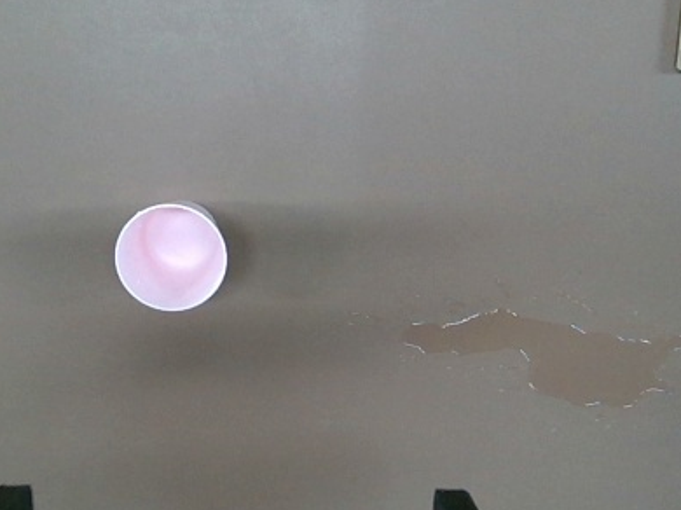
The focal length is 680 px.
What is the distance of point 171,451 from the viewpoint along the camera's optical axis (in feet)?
1.902

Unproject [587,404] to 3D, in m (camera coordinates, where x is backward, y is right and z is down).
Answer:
(-0.621, 0.218, 0.132)

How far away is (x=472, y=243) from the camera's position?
572mm

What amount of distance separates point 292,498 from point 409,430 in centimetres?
12.1

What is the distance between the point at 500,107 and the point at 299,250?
196mm

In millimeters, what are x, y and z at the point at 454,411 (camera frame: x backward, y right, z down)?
(-606, 99, 137)

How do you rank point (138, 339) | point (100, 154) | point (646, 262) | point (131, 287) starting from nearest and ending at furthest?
1. point (131, 287)
2. point (100, 154)
3. point (138, 339)
4. point (646, 262)

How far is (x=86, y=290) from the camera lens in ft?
1.764

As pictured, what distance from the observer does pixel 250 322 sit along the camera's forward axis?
563 millimetres

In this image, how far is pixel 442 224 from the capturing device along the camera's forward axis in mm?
565

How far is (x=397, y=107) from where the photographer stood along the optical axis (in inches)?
21.18

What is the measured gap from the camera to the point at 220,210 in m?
0.538

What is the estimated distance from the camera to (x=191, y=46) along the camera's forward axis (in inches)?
19.92

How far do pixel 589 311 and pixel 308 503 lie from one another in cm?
29.8

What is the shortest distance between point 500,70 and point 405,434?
1.037 ft

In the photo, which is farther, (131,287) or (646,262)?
(646,262)

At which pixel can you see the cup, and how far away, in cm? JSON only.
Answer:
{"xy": [173, 259], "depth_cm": 53.5}

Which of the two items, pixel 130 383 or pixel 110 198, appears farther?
pixel 130 383
